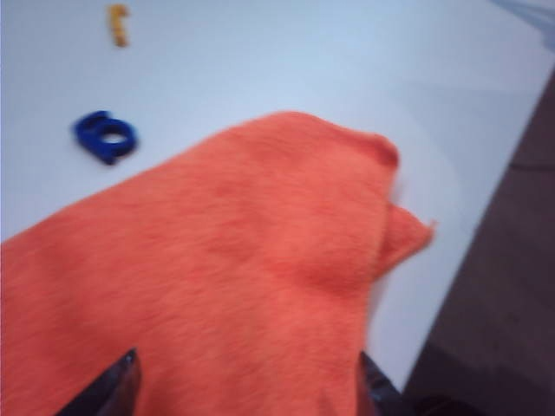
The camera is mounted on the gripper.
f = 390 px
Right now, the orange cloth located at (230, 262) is 5.3 centimetres from the gripper tips.
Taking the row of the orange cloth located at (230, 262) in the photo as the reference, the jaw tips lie below it.
